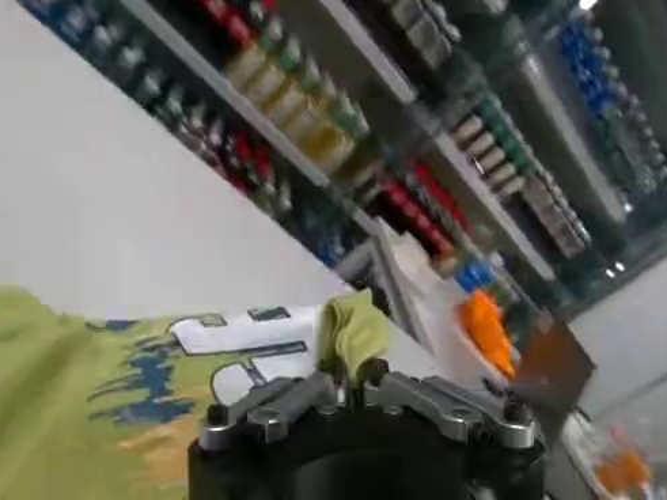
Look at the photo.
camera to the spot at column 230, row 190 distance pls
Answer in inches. Approx. 23.3 inches.
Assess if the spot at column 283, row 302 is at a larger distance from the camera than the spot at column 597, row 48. No.
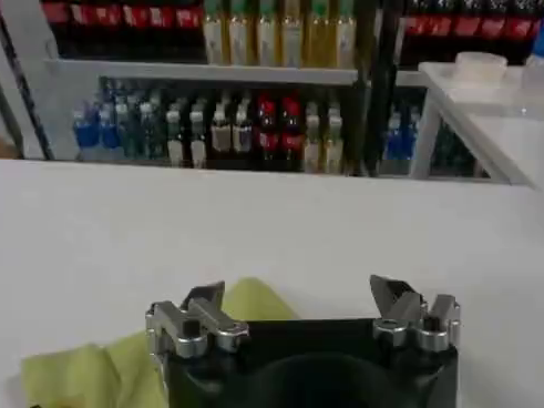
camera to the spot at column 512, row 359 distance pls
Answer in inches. Approx. 8.6 inches.
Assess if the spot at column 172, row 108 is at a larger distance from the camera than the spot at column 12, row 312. Yes.
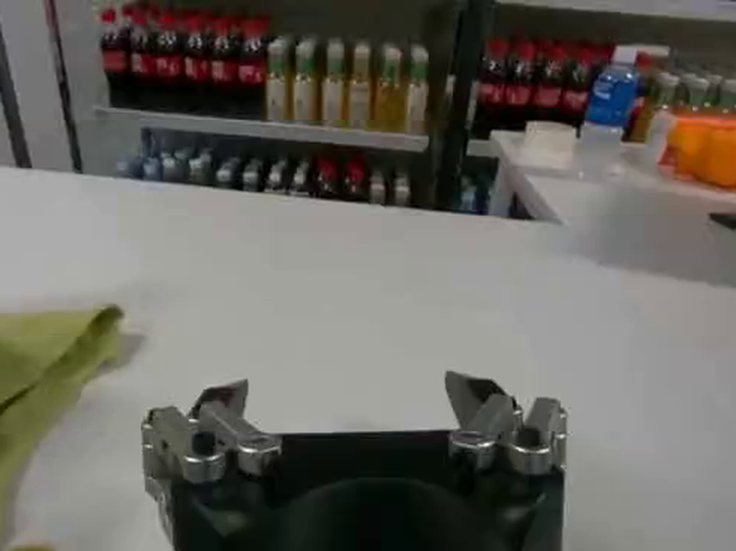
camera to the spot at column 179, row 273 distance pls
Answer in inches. Approx. 17.5 inches.
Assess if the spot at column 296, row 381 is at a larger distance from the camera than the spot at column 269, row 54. No.
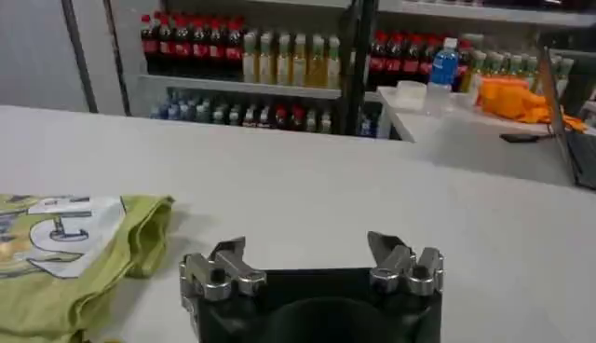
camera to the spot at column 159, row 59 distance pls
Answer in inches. Approx. 52.6 inches.
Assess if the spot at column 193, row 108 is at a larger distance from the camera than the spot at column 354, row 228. Yes.
